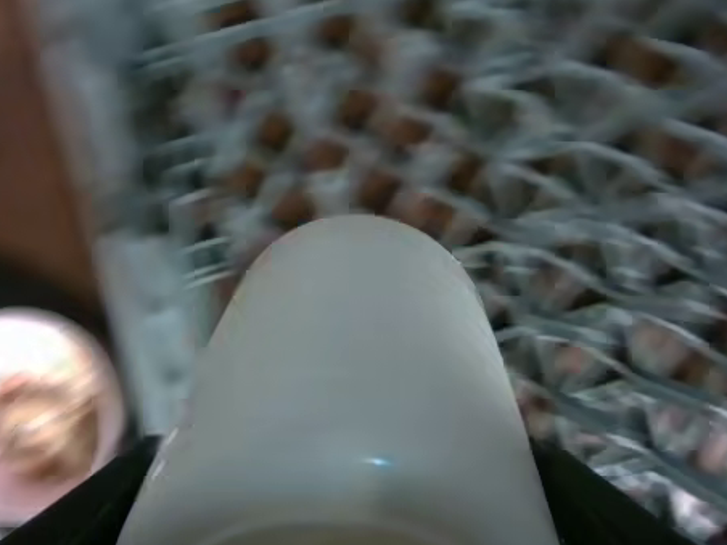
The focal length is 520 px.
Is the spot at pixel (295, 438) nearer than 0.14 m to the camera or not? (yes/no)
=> yes
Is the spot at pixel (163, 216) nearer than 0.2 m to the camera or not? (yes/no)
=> no
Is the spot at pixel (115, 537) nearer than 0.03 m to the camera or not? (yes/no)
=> no
